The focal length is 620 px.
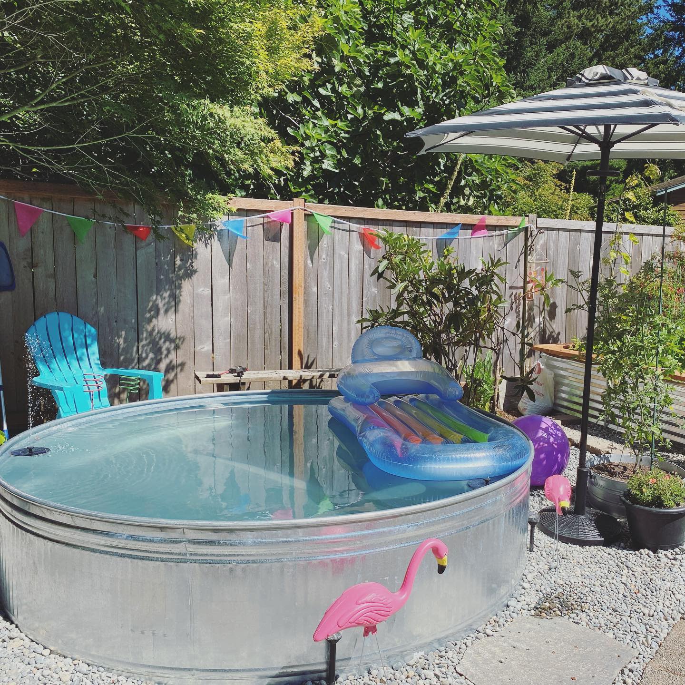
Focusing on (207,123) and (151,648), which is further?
(207,123)

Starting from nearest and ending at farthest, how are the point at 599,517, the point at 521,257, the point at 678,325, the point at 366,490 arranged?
1. the point at 366,490
2. the point at 599,517
3. the point at 678,325
4. the point at 521,257

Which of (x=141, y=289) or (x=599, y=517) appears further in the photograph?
(x=141, y=289)

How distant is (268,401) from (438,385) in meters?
1.43

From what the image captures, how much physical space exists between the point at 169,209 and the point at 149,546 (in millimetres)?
3242

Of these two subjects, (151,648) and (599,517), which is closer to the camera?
(151,648)

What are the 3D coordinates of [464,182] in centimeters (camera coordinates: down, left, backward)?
(-189, -145, -734)

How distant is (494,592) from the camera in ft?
8.73

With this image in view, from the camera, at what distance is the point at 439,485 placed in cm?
297

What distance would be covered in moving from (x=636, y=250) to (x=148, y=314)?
5.47 m

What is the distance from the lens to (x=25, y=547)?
93.6 inches

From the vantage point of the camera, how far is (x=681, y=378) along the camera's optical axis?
484 centimetres

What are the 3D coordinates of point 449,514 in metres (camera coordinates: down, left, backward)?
(0.67, -0.42, -2.42)

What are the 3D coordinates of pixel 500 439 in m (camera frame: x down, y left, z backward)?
(0.51, -0.84, -3.28)

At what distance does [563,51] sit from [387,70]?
1276cm

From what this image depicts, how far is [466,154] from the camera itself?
23.5 feet

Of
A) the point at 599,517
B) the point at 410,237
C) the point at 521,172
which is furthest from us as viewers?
the point at 521,172

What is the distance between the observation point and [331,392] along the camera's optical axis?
489cm

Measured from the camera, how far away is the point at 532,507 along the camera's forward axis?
383 centimetres

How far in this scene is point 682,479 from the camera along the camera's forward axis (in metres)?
3.53

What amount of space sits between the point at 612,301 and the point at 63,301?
3808 millimetres

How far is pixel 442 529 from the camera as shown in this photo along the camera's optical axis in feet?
7.89

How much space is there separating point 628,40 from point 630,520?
2079 centimetres
